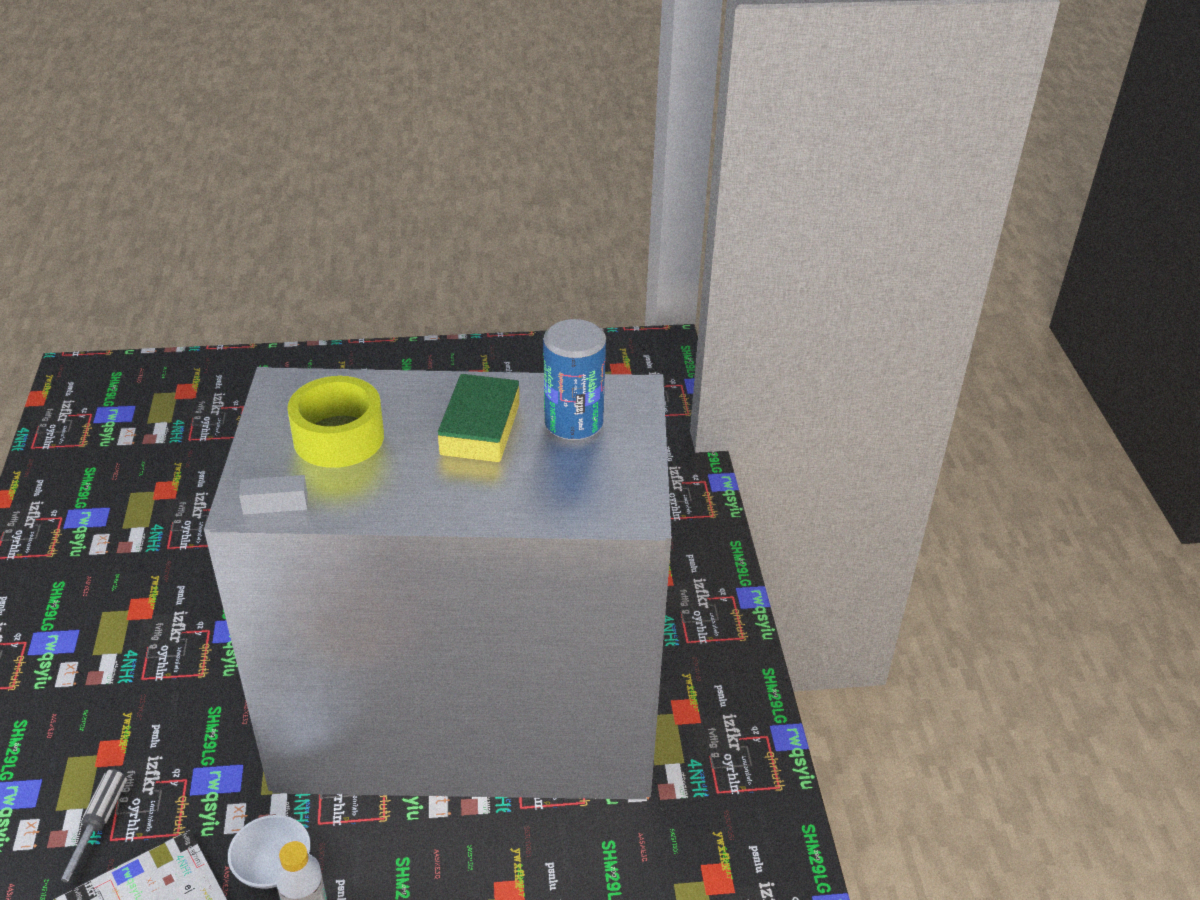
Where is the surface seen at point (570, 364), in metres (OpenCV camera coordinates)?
(-0.031, -0.090, 1.388)

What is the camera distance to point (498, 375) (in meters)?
1.547

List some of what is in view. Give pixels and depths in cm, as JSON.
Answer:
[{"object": "sponge", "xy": [479, 418], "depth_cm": 143.4}]

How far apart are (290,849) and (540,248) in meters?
2.542

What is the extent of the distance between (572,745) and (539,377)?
43.8 centimetres

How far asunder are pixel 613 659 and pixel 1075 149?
3412 mm

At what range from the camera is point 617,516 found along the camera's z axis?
4.502 ft

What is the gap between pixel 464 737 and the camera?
156.5cm

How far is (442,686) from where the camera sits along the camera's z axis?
4.930 feet

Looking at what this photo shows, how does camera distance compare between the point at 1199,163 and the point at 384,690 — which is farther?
the point at 1199,163

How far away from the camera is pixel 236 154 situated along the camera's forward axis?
4.140 metres

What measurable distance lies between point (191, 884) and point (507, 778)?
0.384 m

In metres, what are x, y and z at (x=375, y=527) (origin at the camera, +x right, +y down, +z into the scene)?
(-0.229, 0.079, 1.353)

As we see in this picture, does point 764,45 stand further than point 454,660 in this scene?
Yes

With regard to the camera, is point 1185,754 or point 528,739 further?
point 1185,754

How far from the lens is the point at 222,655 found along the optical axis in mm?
1805

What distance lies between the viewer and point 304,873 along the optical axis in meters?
1.443

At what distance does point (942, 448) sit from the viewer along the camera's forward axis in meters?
2.195
